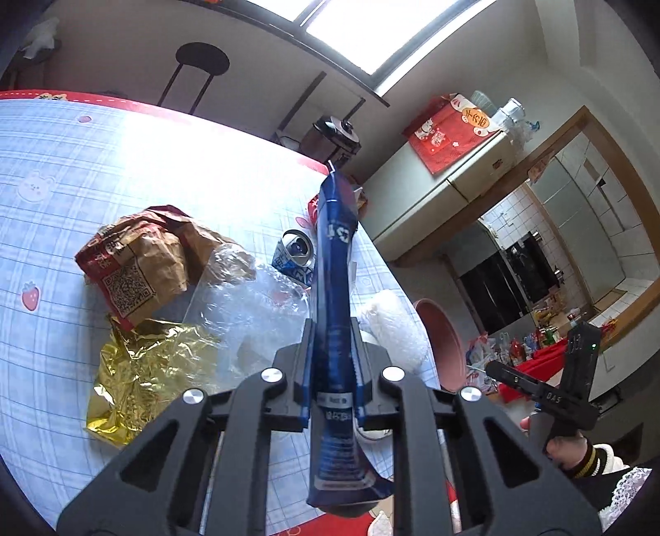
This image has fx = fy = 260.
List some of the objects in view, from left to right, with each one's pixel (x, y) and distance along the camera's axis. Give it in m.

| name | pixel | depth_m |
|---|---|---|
| brown paper bag | [139, 262] | 0.155 |
| blue aluminum can | [293, 257] | 0.327 |
| electric pressure cooker | [333, 139] | 1.116 |
| clear plastic bag | [393, 328] | 0.329 |
| red cloth cover | [449, 128] | 1.343 |
| pink plastic basin | [449, 356] | 0.640 |

